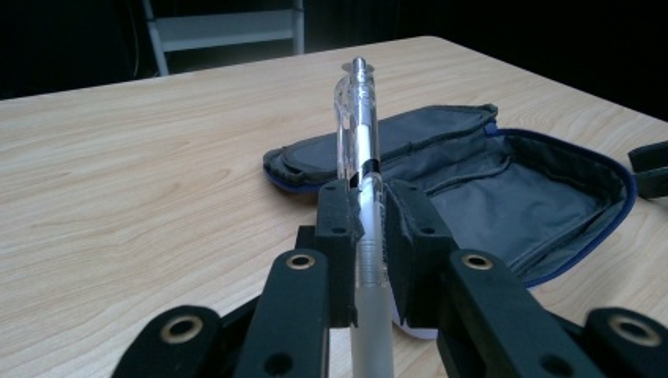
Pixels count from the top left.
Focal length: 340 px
[request] Which of point (367, 255) and point (46, 271) is the camera farther from?
[reply] point (46, 271)
[request] Which one is farther, camera-wise: point (79, 68) or point (558, 207)?
[reply] point (79, 68)
[request] How far does point (122, 178) lie from the point of view of this shot?
[reply] 285 millimeters
[request] is point (52, 166) further away than 200 millimeters from cam
Answer yes or no.
[reply] yes
[request] Range to point (648, 249)?
[reply] 257 millimeters
[request] How far from point (52, 166) is point (648, 249)?
[reply] 487 millimeters
